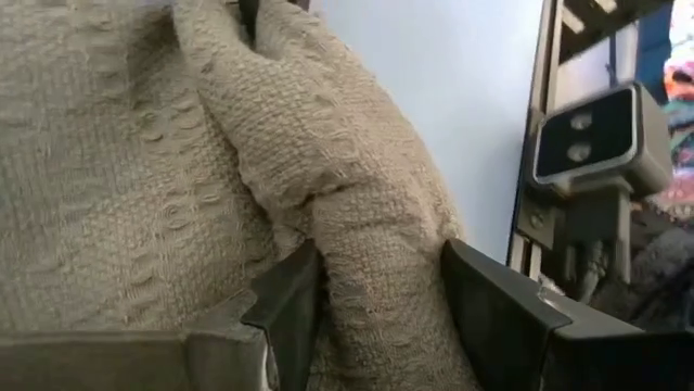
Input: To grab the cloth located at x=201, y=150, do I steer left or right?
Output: left
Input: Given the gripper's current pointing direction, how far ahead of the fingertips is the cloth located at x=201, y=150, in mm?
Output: I'd say 7 millimetres.
